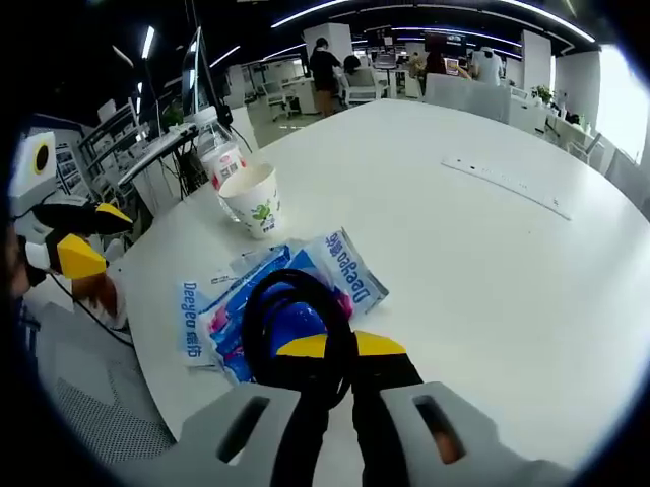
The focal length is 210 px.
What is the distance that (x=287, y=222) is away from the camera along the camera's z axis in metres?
0.288

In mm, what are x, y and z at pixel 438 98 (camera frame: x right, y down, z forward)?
(495, -669, 783)

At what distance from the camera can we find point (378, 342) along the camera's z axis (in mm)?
91

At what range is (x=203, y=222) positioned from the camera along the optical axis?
326 millimetres

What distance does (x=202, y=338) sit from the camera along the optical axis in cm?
16.9

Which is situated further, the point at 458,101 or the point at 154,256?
the point at 458,101

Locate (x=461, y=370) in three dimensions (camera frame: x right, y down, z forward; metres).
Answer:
(0.104, 0.110, 0.129)

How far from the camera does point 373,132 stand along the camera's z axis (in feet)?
1.674

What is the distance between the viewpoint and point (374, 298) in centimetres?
17.3

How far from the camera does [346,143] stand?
18.46 inches

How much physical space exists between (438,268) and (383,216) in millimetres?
100

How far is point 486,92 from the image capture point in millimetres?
622

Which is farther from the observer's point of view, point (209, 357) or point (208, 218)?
point (208, 218)

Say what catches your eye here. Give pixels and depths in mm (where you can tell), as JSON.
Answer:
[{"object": "packet", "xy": [267, 295]}, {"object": "cup", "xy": [254, 199], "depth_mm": 223}, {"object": "strip", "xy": [508, 183], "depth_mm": 295}, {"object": "cable", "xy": [289, 309]}]

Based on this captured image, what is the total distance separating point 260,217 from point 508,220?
1.108 feet

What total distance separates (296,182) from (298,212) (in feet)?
0.298

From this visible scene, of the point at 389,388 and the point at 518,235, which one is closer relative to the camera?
the point at 389,388

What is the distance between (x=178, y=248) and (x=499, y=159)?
0.672 m
